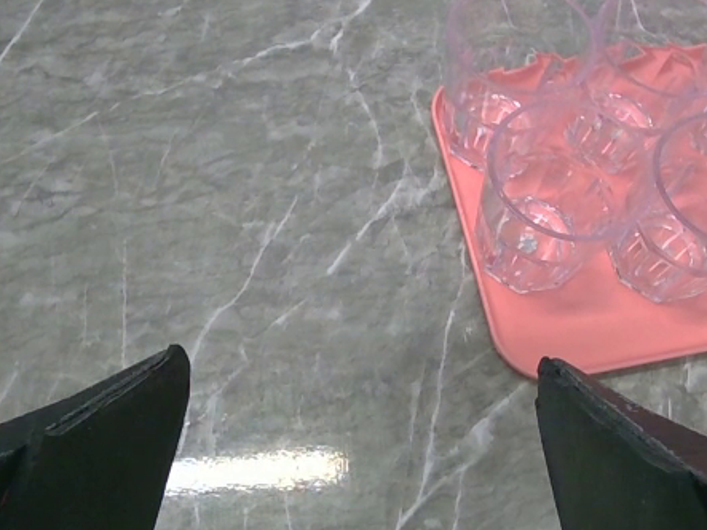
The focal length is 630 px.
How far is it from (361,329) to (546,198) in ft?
0.47

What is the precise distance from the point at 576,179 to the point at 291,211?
186 millimetres

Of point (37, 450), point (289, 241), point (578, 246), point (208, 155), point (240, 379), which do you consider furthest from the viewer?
point (208, 155)

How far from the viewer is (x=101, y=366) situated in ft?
1.19

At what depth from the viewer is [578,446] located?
4.46 inches

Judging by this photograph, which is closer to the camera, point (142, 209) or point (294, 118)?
point (142, 209)

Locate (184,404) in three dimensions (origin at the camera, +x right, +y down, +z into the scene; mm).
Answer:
(-41, 34, 152)

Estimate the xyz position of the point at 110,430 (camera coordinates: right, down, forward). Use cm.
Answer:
(-4.2, 2.9, 11.0)

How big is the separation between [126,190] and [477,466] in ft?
0.91

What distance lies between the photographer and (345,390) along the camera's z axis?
355mm

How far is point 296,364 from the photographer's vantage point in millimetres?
362

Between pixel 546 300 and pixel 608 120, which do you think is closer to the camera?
pixel 546 300

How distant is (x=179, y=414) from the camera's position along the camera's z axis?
14.6 centimetres

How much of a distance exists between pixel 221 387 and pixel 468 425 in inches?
5.58

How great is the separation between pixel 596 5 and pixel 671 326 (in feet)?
0.87

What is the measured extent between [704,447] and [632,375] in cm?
29.7

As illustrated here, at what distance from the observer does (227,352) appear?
36.5cm

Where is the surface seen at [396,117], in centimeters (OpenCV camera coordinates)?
(3.0, -10.2, 43.6)

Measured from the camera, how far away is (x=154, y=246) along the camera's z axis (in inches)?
15.50

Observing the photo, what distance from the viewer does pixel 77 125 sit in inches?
17.00

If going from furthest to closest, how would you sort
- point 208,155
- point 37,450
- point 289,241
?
point 208,155 → point 289,241 → point 37,450

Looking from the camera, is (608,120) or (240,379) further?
(608,120)

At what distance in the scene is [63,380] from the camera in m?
0.36
